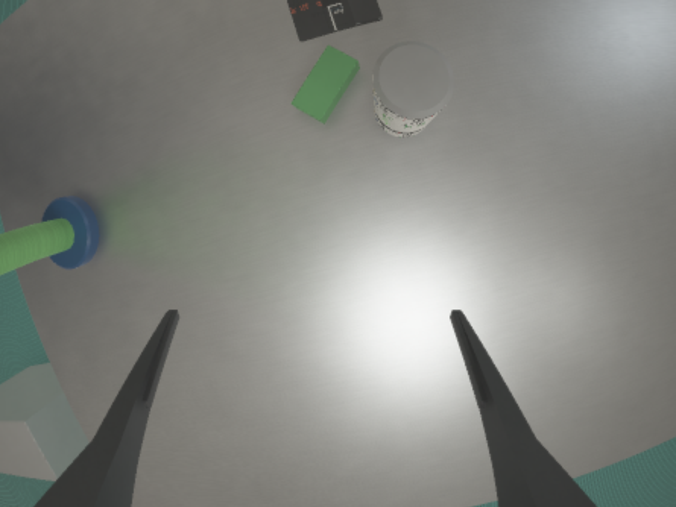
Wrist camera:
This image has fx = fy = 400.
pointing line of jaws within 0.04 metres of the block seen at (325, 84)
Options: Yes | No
Yes
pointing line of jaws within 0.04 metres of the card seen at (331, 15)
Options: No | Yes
No
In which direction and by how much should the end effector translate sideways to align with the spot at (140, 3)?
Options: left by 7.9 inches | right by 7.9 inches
left by 7.9 inches
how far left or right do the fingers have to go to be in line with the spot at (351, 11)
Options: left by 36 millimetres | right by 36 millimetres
right by 36 millimetres
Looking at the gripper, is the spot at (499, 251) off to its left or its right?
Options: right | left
right
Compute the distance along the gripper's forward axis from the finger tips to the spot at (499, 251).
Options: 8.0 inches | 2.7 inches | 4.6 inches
8.0 inches
